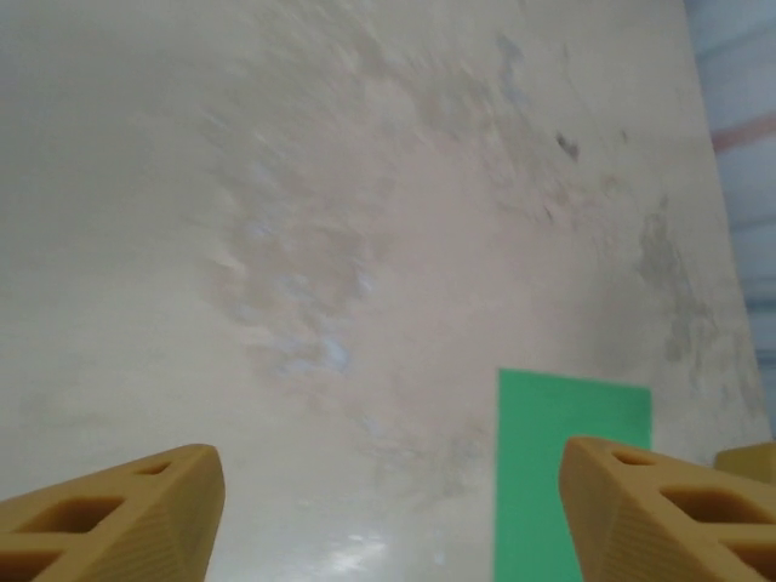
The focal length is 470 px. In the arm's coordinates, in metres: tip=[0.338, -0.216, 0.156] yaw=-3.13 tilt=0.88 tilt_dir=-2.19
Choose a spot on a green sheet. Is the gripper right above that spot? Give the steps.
Green sheet: at (546, 409)
Going straight down, the gripper lands at: (199, 422)
Gap right in the image ~ 0.237 m
Gap up in the image ~ 0.003 m
Image right, in the arm's axes = (cos(yaw), sin(yaw)) = (cos(-3.13), sin(-3.13)) = (-1.000, -0.012)
Image up, in the arm's axes = (-sin(yaw), cos(yaw)) = (0.012, -1.000)
Move = gap right * image right + gap up * image up = 0.237 * (-1.000, -0.012) + 0.003 * (0.012, -1.000) = (-0.237, -0.006) m
New position = tip + move = (0.338, -0.216) + (-0.237, -0.006) = (0.101, -0.222) m
Length of the move = sqrt((-0.237)**2 + (-0.006)**2) = 0.237 m
Lined up (within 0.02 m)? 0.237 >= 0.02, so no
